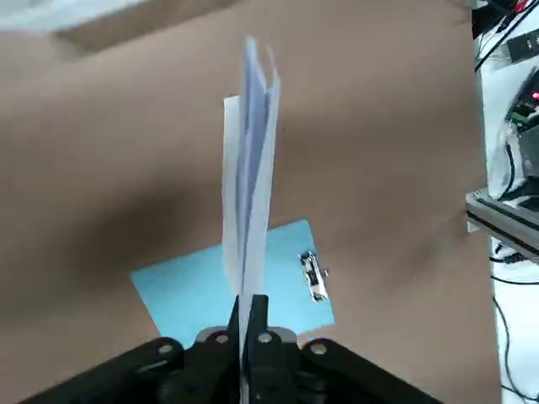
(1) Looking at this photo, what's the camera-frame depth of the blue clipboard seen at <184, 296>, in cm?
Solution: 56.8
